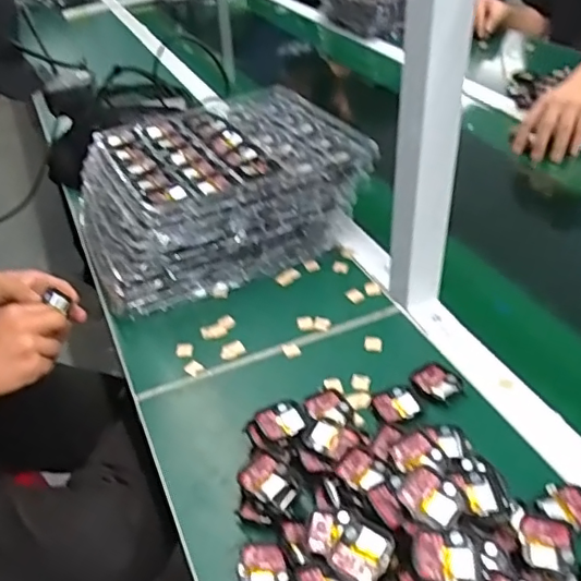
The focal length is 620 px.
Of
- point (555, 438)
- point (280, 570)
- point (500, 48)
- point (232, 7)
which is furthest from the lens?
point (232, 7)

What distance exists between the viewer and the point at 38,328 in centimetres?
67.4

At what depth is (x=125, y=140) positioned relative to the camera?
0.815m

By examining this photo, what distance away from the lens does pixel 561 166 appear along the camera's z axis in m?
0.985

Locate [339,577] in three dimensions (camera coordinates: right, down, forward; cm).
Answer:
(3.4, 19.6, 42.0)

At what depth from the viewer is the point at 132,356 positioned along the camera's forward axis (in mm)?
677

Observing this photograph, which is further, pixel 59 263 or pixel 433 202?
pixel 59 263

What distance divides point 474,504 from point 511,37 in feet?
4.712

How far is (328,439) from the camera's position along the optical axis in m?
0.519

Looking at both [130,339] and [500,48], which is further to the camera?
[500,48]

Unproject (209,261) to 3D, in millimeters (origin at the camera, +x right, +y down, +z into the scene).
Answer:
(-94, -34, 719)

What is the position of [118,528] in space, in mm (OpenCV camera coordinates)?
(-155, 214, 547)

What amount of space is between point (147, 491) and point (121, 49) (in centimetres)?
184.7

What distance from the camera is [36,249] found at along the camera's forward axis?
203.6 centimetres

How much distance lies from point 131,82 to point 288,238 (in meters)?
0.510

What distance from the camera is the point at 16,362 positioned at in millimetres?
653

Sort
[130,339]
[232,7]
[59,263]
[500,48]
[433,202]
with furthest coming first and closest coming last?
[232,7]
[59,263]
[500,48]
[130,339]
[433,202]

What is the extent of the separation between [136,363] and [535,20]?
57.78 inches

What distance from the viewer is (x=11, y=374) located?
654 mm

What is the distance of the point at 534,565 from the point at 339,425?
179 millimetres

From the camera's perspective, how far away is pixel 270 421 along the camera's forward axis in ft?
1.764

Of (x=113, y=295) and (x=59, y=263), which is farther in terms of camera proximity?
(x=59, y=263)

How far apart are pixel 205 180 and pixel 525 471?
0.441 meters
